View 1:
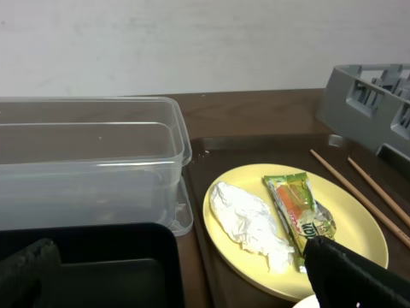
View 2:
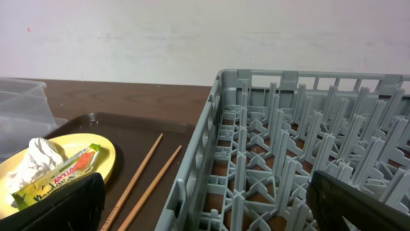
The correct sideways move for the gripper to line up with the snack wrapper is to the left.
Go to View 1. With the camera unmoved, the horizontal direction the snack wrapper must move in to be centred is left.
